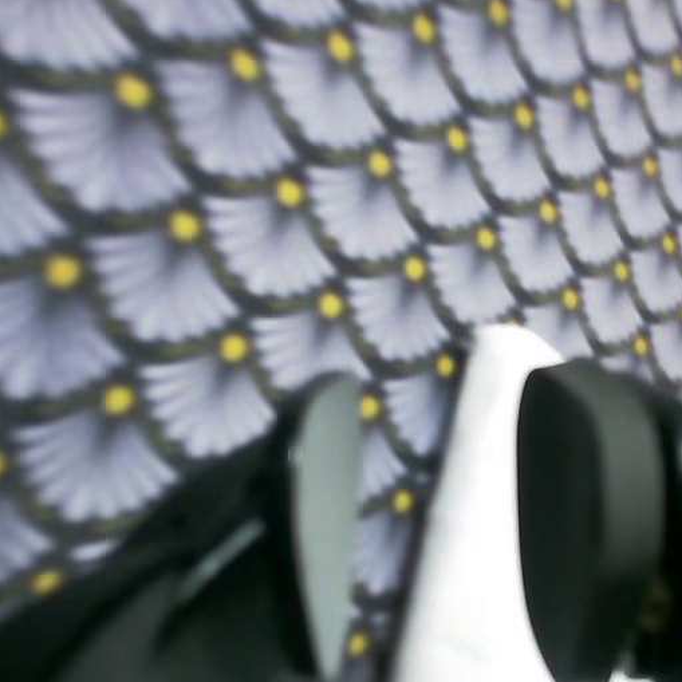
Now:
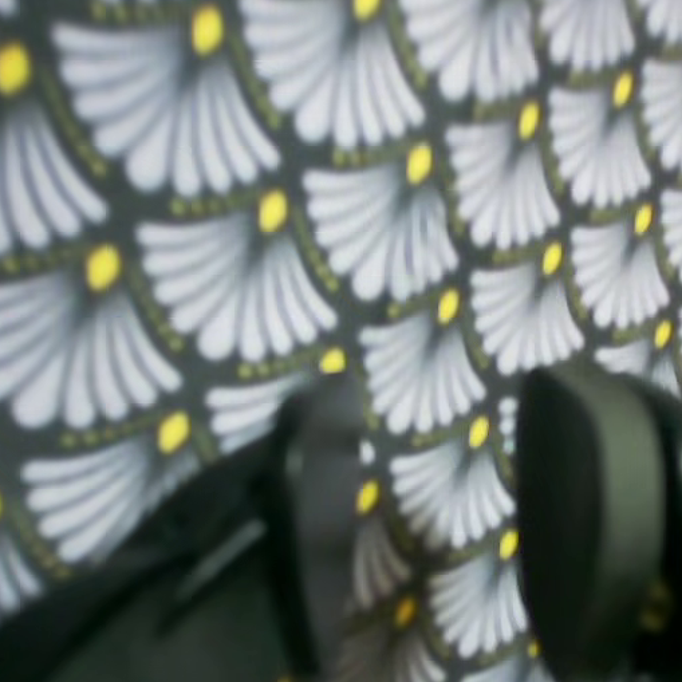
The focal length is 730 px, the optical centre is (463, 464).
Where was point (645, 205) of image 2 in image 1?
[319, 299]
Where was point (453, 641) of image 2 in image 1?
out of view
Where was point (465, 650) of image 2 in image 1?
out of view
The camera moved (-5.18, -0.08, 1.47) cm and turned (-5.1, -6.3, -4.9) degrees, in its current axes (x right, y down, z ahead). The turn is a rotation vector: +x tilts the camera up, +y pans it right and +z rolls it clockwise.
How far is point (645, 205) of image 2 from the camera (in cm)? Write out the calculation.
In image 1: (319, 299)
Lens distortion: small
With the camera's turn undone = (319, 299) rotated by (5.1, 6.3, 4.9) degrees = (416, 224)
Disparity in x = 416 − 645 = -229 px
Pixels from centre = 416 − 463 = -47 px
Depth = (focal length × move right − pixels from centre × move ahead) / disparity = (730 × (-5.18) − (-47) × 1.47) / (-229) = (-3781.4 − (-69.09)) / (-229) = -3712.31 / (-229) = 16.2 cm
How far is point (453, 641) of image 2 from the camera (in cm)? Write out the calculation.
In image 1: out of view, so can't triangulate
Depth ≈ 15.6 cm
